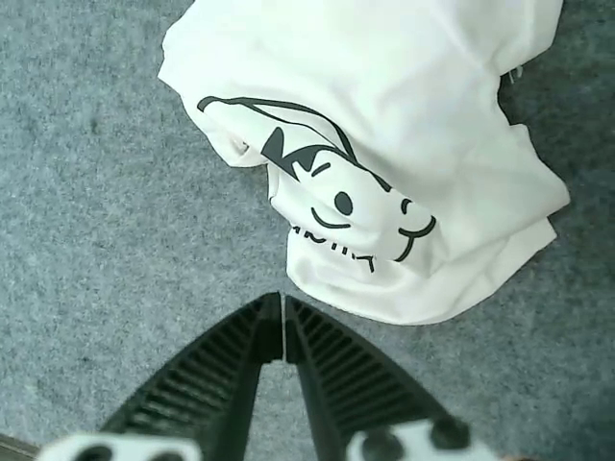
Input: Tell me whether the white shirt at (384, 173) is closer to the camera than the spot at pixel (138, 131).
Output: Yes
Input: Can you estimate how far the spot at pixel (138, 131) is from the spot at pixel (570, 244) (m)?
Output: 0.255
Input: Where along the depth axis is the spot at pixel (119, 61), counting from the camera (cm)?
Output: 27.5
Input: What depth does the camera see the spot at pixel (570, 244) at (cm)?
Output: 22.0
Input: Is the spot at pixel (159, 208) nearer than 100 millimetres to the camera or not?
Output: No
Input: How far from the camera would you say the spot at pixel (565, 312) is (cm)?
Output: 22.2
